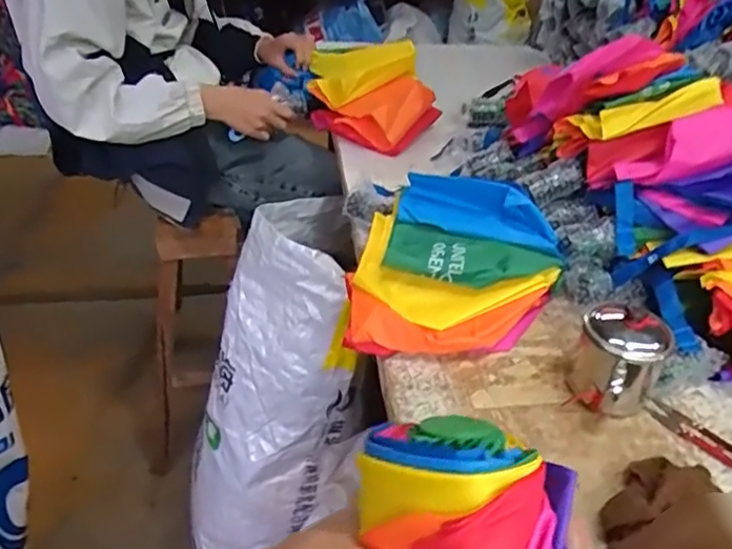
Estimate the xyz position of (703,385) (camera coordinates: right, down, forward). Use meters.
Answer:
(0.353, 0.116, 0.652)

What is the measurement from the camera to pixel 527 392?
633 millimetres

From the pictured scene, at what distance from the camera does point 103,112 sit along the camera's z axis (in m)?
0.942

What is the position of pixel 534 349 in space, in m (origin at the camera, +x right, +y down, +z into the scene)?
(0.187, 0.083, 0.689)

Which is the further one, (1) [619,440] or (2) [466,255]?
(2) [466,255]

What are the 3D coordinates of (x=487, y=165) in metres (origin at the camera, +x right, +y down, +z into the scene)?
(0.180, -0.161, 0.923)

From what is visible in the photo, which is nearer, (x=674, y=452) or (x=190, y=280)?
(x=674, y=452)

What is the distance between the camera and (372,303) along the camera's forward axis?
667 millimetres

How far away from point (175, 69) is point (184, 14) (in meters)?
0.193

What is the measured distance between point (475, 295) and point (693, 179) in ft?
0.958

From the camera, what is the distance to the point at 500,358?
67.0cm

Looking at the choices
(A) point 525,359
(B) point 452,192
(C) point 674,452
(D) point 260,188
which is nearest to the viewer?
(C) point 674,452

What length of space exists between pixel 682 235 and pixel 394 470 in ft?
2.109

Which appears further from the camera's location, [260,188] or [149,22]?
[260,188]

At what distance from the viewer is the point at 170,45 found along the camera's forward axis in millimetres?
1177

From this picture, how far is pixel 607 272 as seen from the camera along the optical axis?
2.456ft

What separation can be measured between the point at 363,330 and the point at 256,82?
866mm

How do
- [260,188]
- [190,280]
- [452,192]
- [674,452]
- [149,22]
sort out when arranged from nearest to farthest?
[674,452] < [452,192] < [149,22] < [260,188] < [190,280]

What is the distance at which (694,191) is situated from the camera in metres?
0.715

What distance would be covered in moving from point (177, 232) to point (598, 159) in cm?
72.4

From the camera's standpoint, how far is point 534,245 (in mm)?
725

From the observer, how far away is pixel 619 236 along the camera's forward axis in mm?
743

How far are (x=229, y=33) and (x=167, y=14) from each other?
0.188 m
